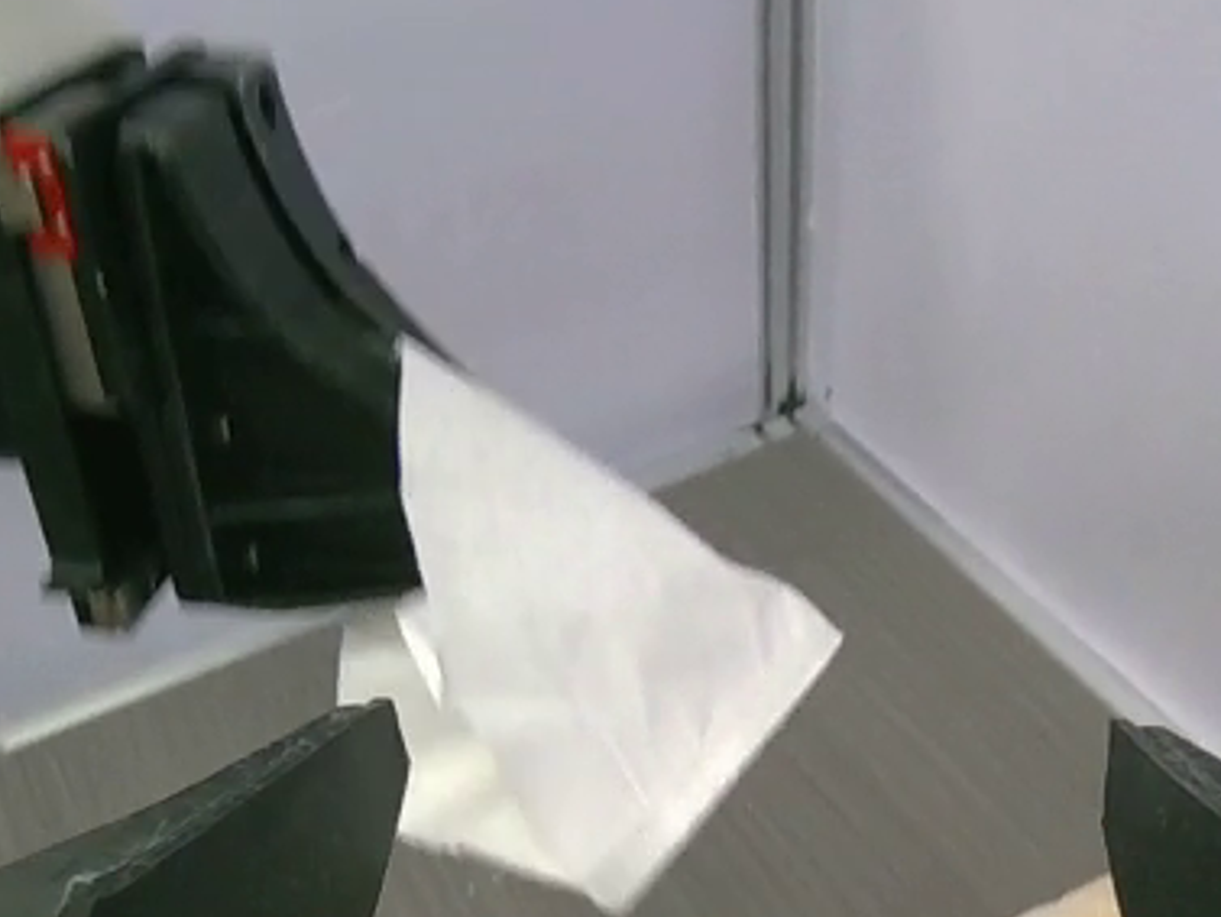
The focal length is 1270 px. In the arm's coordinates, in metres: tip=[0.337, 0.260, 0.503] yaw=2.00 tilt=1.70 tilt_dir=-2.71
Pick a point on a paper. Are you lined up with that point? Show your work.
Paper: pixel (587, 675)
Spot straight below the gripper: below the picture
Error right in the picture ≈ -0.029 m
Error up in the picture ≈ 0.062 m
Picture right, in the arm's axes = (cos(yaw), sin(yaw)) = (cos(2.00), sin(2.00)) = (-0.416, 0.909)
Picture up, in the arm's axes = (-sin(yaw), cos(yaw)) = (-0.909, -0.416)
Move = error right × picture right + error up × picture up = -0.029 × (-0.416, 0.909) + 0.062 × (-0.909, -0.416) = (-0.044, -0.052) m
Goal = tip + move = (0.337, 0.260) + (-0.044, -0.052) = (0.293, 0.208) m
Distance to move = √((-0.044)² + (-0.052)²) = 0.068 m
Lined up (within 0.02 m)? 0.068 ≥ 0.02, so no
